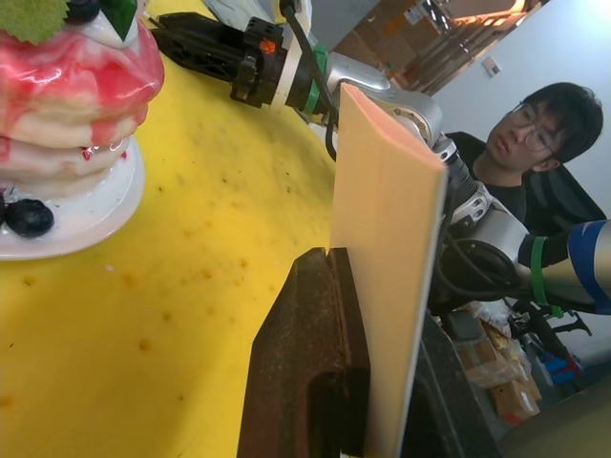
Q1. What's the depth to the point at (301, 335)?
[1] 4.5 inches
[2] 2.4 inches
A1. 2

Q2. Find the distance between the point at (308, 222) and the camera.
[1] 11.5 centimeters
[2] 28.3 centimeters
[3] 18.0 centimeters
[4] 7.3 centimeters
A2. 2

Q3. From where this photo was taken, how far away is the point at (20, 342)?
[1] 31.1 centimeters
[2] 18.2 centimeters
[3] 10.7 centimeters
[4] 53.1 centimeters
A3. 3

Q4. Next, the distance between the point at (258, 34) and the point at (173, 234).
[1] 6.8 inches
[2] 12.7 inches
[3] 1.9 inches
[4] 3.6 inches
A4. 1

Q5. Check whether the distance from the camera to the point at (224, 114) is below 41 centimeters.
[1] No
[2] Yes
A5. 2

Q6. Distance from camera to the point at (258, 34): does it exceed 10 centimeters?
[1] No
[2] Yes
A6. 2

